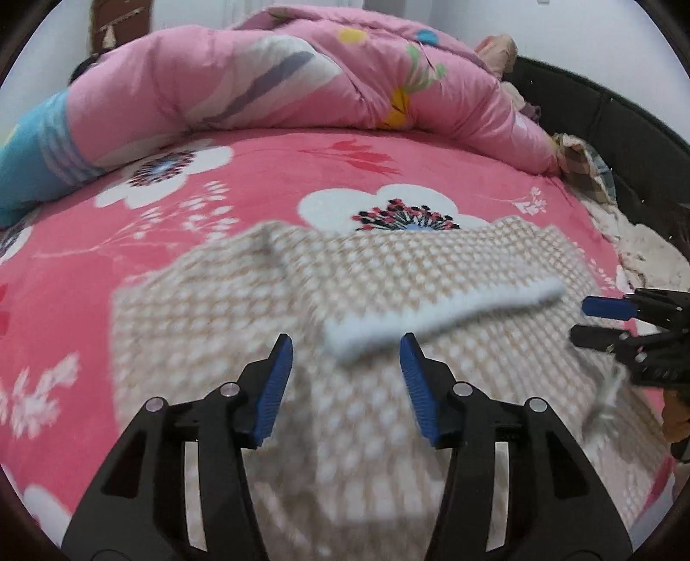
What's the distance to point (295,479) from the camera position, in millimetres?
90mm
What depth does the camera see point (472,373) at, in millimetres?
125mm
is the camera less than 94mm away from point (460,401)
yes
At what distance from the camera does point (574,275) appear, in millimetres?
187mm
I want to know how far point (353,150) is from the camera. Give it in millimetres.
408mm
Tell me how far into the scene point (294,215) sits, measured from the camera. Give it in millimetres.
271mm
What's the depth to point (158,201), in millimetres?
273mm
What is the distance between point (295,479) and point (158,201), measured point to point, in millimetres?
344mm
